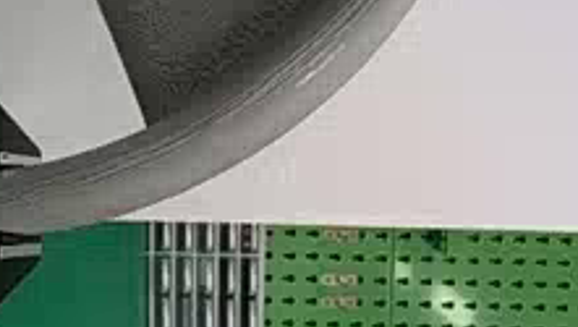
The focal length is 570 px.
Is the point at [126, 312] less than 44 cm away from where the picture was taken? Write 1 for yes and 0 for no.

0

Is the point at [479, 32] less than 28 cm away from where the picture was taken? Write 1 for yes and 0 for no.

0

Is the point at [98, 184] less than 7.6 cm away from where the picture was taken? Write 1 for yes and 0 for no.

0

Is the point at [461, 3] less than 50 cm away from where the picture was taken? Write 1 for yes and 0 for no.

1

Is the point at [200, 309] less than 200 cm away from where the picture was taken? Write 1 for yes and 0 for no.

1

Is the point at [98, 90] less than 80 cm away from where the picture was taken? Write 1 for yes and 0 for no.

1

